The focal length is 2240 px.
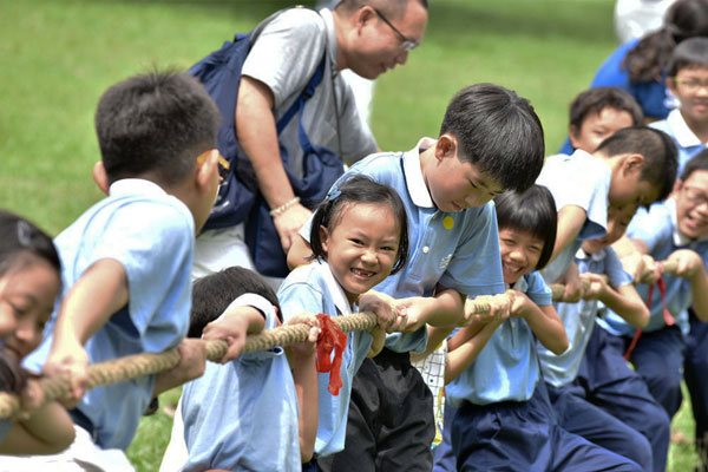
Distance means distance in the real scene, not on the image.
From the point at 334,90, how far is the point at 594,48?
35.8m

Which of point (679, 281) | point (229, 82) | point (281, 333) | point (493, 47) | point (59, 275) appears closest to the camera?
point (59, 275)

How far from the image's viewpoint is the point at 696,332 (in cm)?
1103

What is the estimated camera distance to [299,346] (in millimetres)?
5797

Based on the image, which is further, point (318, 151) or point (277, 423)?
point (318, 151)

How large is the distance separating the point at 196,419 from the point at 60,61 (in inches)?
992

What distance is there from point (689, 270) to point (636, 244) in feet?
1.13

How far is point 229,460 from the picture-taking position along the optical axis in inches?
221

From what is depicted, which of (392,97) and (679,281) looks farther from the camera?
(392,97)

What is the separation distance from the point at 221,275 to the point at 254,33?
2.49 metres

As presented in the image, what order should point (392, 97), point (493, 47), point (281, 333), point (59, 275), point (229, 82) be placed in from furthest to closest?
point (493, 47)
point (392, 97)
point (229, 82)
point (281, 333)
point (59, 275)

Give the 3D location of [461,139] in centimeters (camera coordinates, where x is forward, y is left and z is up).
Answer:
(661, -32, 28)

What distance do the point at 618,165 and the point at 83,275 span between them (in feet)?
15.1

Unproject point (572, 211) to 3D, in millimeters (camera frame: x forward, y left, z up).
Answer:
(8203, -802, 89)

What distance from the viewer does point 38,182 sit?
21.5 meters

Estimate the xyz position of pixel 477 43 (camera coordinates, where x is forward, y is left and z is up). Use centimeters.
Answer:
(4306, -237, 371)

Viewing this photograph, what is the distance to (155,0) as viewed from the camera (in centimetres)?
3950

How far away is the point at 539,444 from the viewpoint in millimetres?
7988

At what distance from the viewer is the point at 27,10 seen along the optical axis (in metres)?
34.4

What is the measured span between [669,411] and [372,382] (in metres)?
3.76

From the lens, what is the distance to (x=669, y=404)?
33.5ft

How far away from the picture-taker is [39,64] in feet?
98.0

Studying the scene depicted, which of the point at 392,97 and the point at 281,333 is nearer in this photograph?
the point at 281,333
